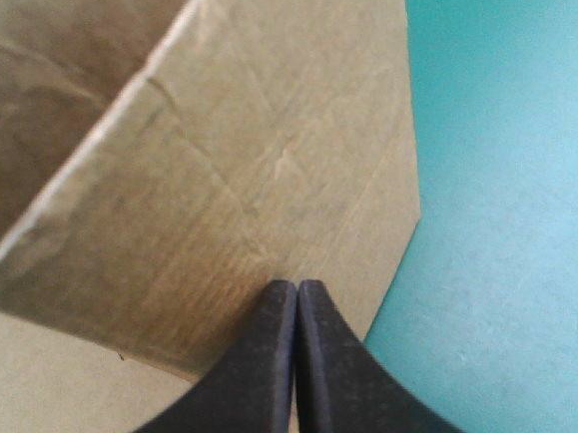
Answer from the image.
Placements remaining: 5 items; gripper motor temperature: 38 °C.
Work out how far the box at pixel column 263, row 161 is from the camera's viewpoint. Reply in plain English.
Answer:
Estimated at 0.096 metres.
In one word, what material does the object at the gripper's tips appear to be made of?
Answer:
Cardboard
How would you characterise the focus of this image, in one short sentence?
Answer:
The image is somewhat soft, with the dark gripper tips in the foreground noticeably blurred.
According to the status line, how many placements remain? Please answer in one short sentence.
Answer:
There are 5 items remaining to be placed.
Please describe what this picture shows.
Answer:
The picture shows a close-up view of a brown cardboard object, apparently an open box, beside a teal surface, with dark gripper tips at the bottom edge.
